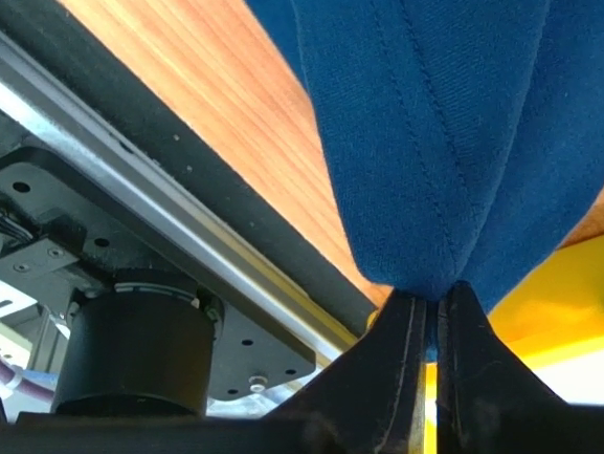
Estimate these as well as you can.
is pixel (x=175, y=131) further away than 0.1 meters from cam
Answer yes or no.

yes

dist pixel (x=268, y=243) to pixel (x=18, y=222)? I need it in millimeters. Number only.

109

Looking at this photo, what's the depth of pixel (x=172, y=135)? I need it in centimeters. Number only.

29.5

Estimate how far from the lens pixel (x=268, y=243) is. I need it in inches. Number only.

13.7

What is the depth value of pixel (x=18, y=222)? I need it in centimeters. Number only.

30.8

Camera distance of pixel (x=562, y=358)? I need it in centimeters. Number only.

28.2

